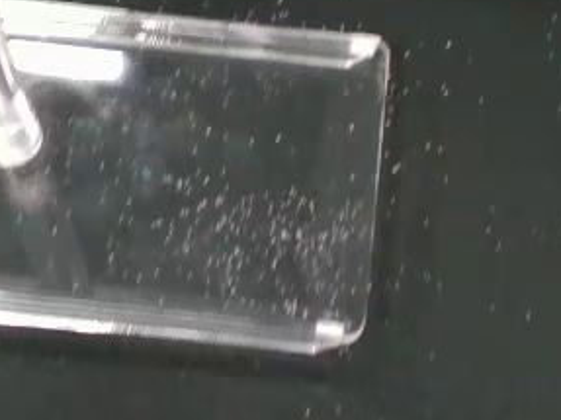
<question>How much distance separates the camera from the spot at pixel <509, 129>? [centimetres]</question>
<answer>34</answer>
<question>From the camera, how far is the spot at pixel <542, 340>? [centimetres]</question>
<answer>30</answer>
<question>Estimate the camera's range to the spot at pixel <200, 262>. [centimetres]</question>
<answer>32</answer>
<question>is the camera less than 38cm away from the spot at pixel <429, 381></question>
<answer>yep</answer>
<question>Compute the norm of the vector from the spot at pixel <378, 407> to the spot at pixel <542, 340>. [centimetres]</question>
<answer>5</answer>
<question>Which of these two is further from the camera: the spot at pixel <237, 28>, the spot at pixel <378, 407>?</question>
<answer>spot at pixel <237, 28></answer>
<question>What's the z-distance of the spot at pixel <167, 65> from the camera? [centimetres]</question>
<answer>35</answer>
